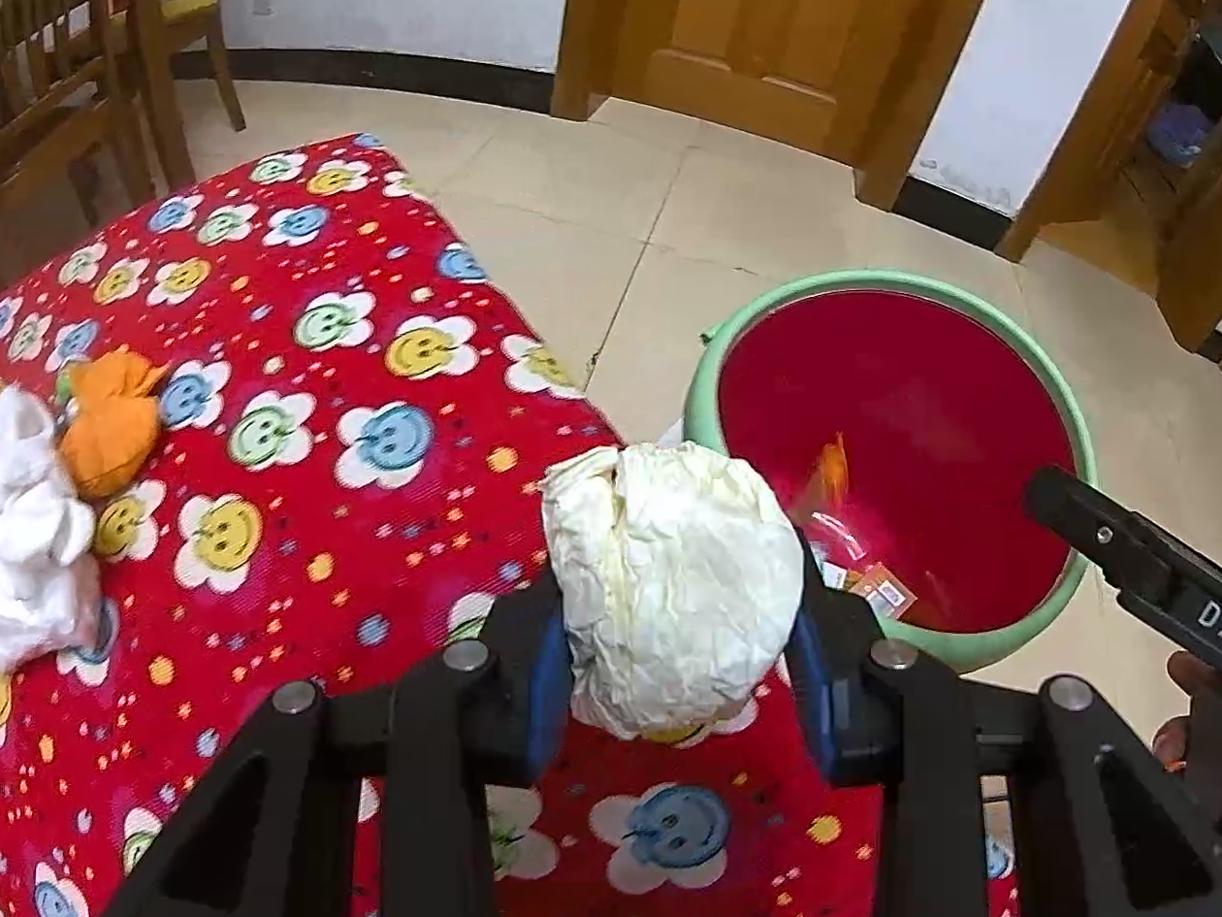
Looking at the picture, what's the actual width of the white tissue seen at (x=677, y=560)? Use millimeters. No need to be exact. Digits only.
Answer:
41
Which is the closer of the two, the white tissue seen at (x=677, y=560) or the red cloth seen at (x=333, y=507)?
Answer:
white tissue
